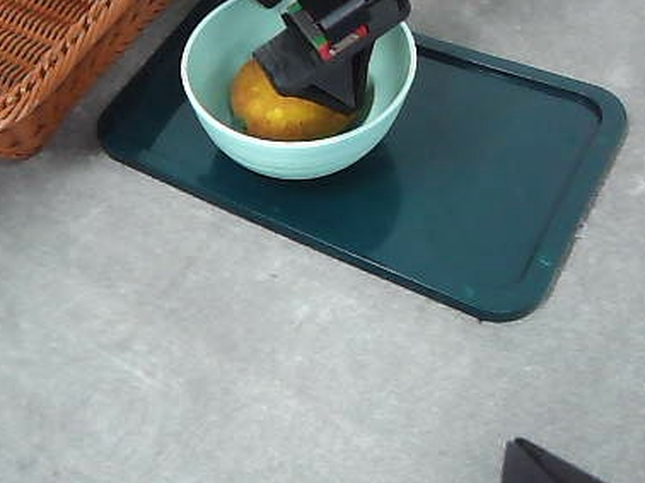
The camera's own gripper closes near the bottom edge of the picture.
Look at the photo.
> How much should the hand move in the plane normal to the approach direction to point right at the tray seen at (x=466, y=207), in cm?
Right 12.8 cm; down 3.7 cm.
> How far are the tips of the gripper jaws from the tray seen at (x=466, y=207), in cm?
roughly 31.2 cm
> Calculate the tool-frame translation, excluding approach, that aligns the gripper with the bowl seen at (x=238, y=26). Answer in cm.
Right 1.0 cm; up 4.9 cm.
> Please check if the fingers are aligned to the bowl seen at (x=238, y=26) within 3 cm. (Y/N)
N
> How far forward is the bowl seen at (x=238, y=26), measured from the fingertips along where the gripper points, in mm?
Approx. 344 mm.
